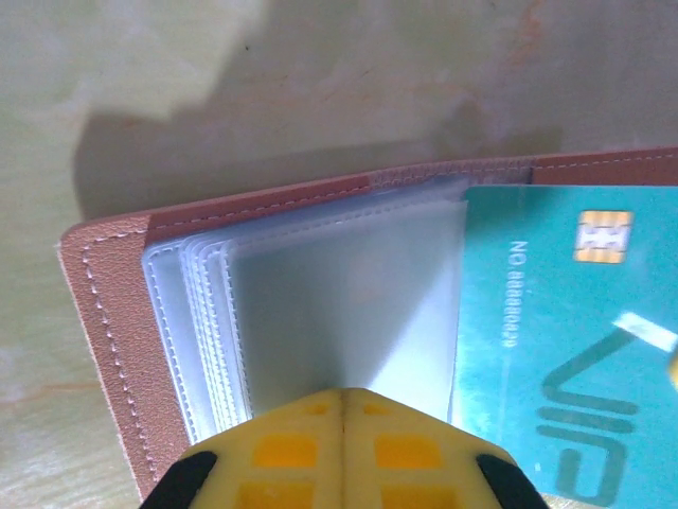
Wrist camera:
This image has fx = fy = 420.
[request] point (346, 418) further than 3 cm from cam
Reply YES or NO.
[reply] YES
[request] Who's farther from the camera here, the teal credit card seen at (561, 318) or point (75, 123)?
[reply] The teal credit card seen at (561, 318), by depth.
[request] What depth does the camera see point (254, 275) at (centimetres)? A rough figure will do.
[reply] It's roughly 8 cm from the lens.
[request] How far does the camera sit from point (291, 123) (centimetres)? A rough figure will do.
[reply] Around 8 cm.
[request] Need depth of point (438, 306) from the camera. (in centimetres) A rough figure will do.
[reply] About 10 cm.
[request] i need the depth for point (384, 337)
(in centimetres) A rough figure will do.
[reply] Roughly 9 cm from the viewpoint.
